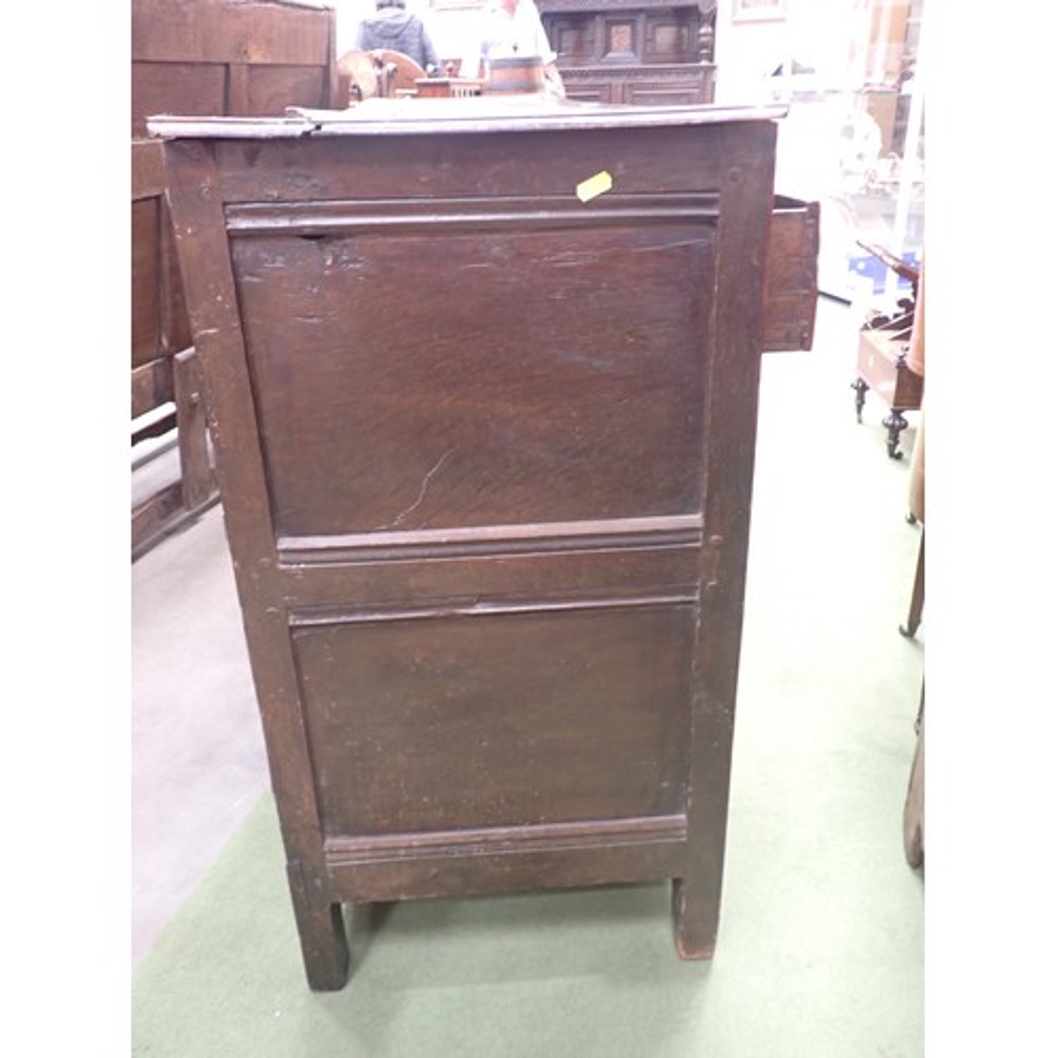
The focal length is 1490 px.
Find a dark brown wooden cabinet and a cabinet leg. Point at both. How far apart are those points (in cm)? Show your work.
Dark brown wooden cabinet: at (489, 485), depth: about 144.2 cm
Cabinet leg: at (320, 938), depth: about 166.0 cm
Difference across the image: about 53.5 cm
Depth difference = 166.0 - 144.2 = 21.8 cm
Straight-line distance = sqrt(difference across the image^2 + depth difference^2) = sqrt(53.5^2 + 21.8^2) = 57.8 cm
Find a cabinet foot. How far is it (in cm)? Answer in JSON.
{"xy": [695, 919], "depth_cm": 169.3}
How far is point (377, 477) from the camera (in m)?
1.433
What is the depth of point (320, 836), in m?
1.604
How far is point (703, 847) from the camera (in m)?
1.638
